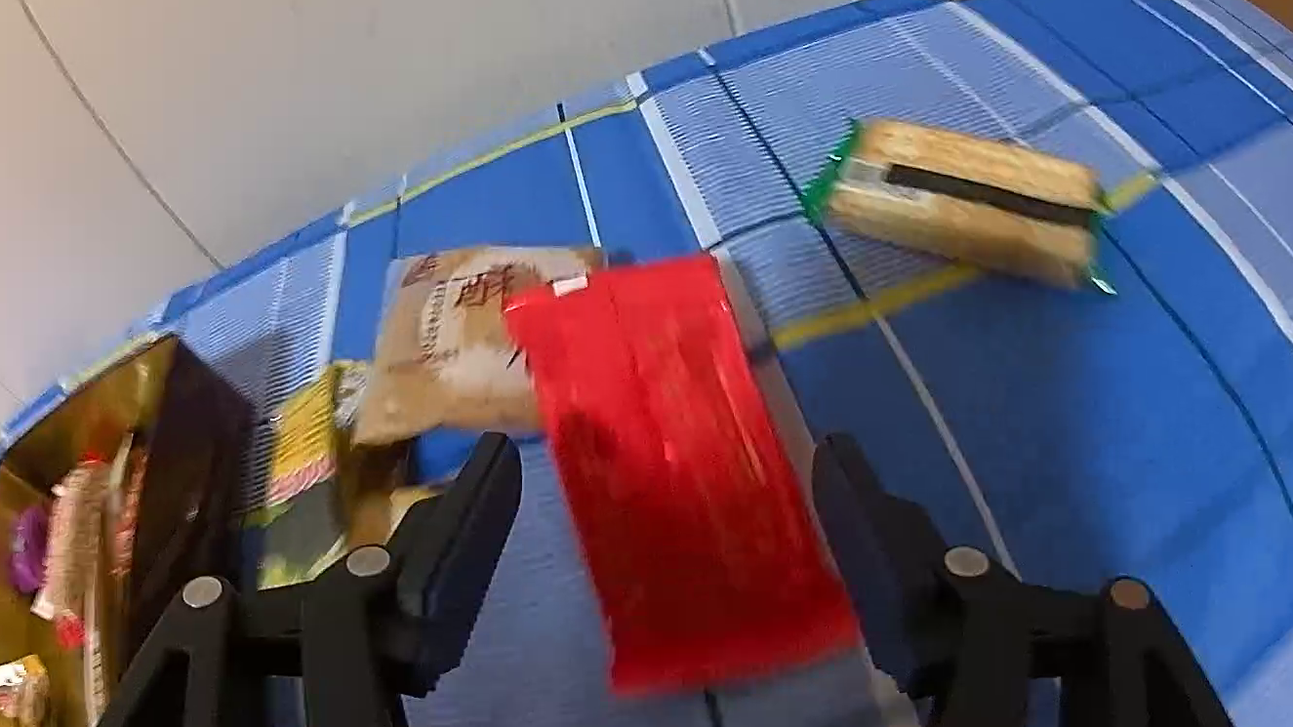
Q1. To make the red packet at column 713, row 581's bounding box enclose the tan packet at column 447, row 365 as well, do you extend it on the left or right side?
1) right
2) left
A1. 2)

Q2. Tracing a straight line with your finger from the tan packet at column 447, row 365 toward the red packet at column 713, row 581, do you move left or right?
1) right
2) left
A2. 1)

